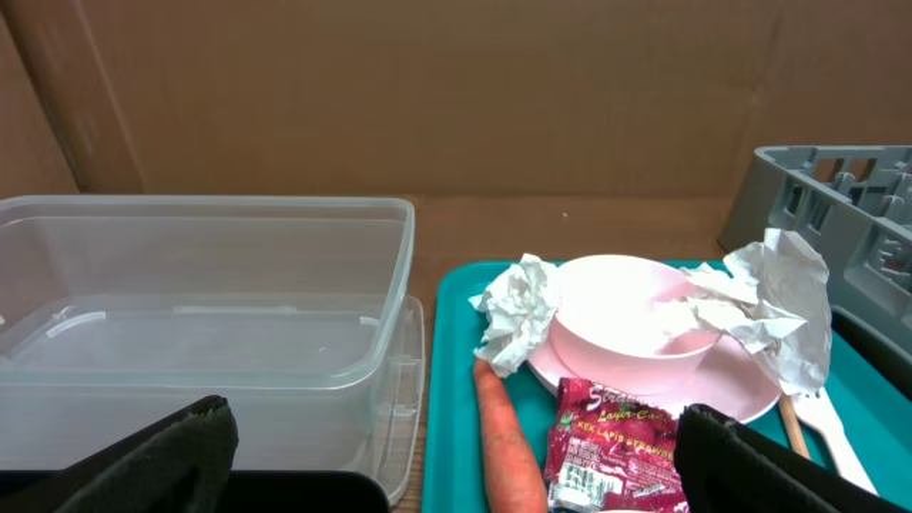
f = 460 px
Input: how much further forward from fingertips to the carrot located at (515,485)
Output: 83 millimeters.
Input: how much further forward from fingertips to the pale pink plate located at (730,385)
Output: 169 millimeters.
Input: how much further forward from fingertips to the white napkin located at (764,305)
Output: 160 millimeters.
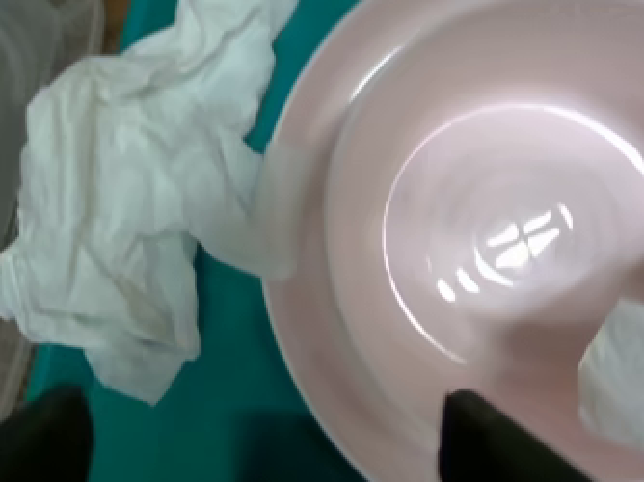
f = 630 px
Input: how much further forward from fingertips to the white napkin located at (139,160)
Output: 99 millimeters.
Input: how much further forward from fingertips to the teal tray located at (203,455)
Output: 71 millimeters.
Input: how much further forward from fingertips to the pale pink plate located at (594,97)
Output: 112 millimeters.
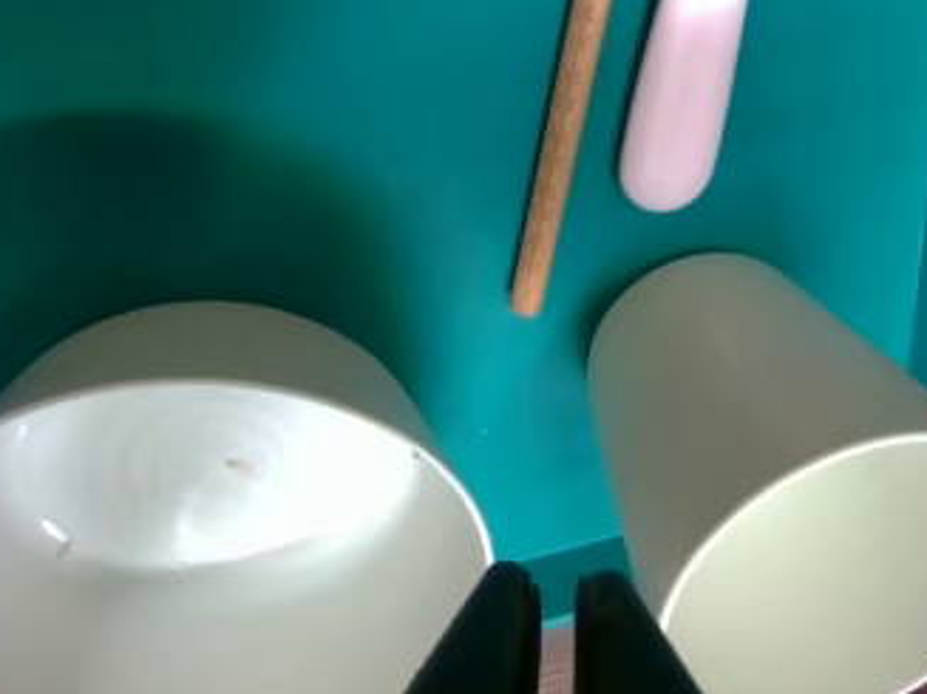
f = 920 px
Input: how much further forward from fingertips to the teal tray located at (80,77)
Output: 100 millimeters.
